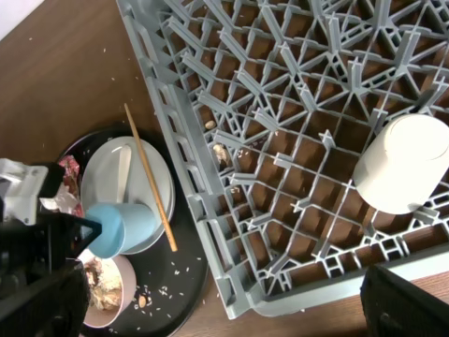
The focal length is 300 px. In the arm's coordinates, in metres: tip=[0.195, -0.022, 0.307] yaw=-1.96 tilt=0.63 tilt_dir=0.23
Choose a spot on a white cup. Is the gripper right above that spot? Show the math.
White cup: at (406, 161)
Spot straight below the gripper: (318, 214)
Offset right in the image ≈ 0.082 m
Offset up in the image ≈ 0.054 m
Image right, in the arm's axes = (cos(yaw), sin(yaw)) = (cos(-1.96), sin(-1.96)) = (-0.379, -0.925)
Image up, in the arm's axes = (-sin(yaw), cos(yaw)) = (0.925, -0.379)
Move = offset right · image right + offset up · image up = 0.082 · (-0.379, -0.925) + 0.054 · (0.925, -0.379) = (0.019, -0.096) m
Target = tip + move = (0.195, -0.022) + (0.019, -0.096) = (0.214, -0.118) m
Length of the move = √(0.019² + (-0.096)²) = 0.098 m
Lined up (within 0.02 m)? 0.098 ≥ 0.02, so no
